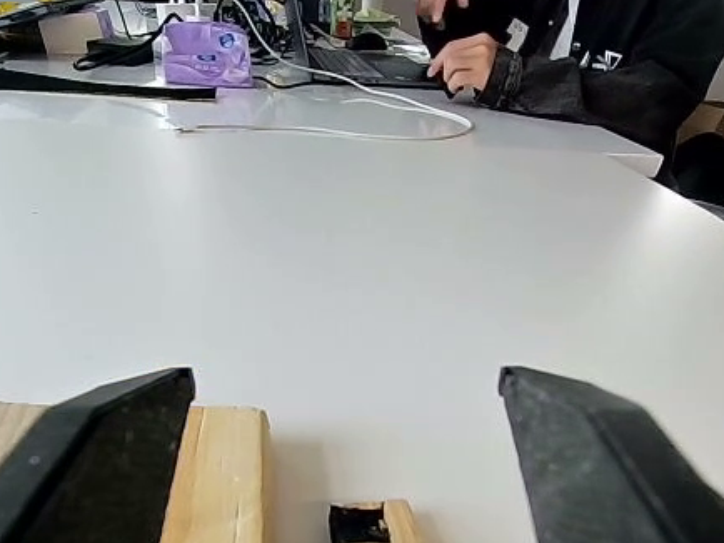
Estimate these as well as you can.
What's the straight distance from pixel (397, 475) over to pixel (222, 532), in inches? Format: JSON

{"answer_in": 2.5}

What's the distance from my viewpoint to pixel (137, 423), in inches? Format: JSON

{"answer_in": 3.0}

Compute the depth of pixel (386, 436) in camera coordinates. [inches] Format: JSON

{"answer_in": 6.9}

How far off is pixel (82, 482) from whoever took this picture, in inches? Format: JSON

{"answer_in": 2.4}

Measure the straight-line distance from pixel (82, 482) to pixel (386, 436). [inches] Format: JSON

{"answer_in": 5.0}

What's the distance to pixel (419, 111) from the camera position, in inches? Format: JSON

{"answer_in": 27.3}

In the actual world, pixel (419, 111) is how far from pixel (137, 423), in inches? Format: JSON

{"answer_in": 26.2}

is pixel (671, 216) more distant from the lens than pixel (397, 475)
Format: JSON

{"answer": true}

